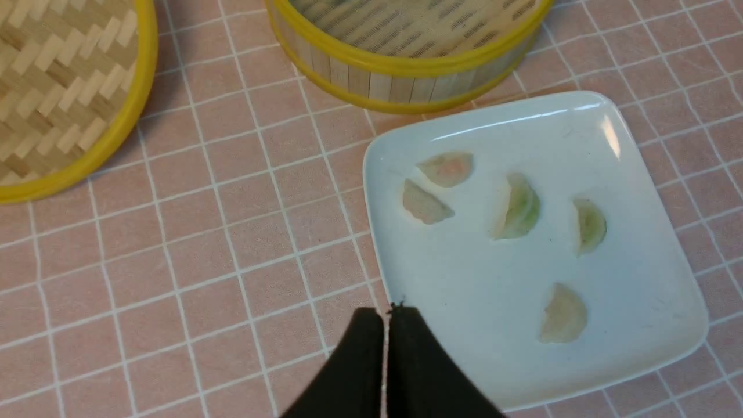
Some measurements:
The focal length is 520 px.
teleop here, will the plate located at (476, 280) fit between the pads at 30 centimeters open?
yes
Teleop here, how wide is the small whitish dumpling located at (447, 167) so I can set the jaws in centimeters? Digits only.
2.9
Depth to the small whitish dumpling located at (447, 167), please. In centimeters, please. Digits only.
44.3
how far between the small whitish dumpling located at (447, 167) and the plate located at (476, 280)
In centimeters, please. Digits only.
9.8
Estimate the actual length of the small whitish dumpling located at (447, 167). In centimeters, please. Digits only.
4.2
